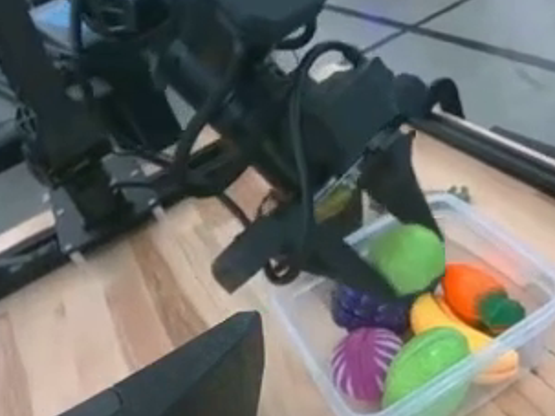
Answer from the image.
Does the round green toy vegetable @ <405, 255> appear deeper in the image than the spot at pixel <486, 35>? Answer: No
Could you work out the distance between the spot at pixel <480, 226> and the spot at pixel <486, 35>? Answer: 2961 mm
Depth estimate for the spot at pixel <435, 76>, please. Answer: 2906 mm
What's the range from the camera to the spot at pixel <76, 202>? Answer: 752 mm
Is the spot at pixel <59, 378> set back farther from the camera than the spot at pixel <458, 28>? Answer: No
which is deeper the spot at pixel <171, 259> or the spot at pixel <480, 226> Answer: The spot at pixel <171, 259>
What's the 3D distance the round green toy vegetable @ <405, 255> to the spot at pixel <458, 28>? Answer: 3221 mm
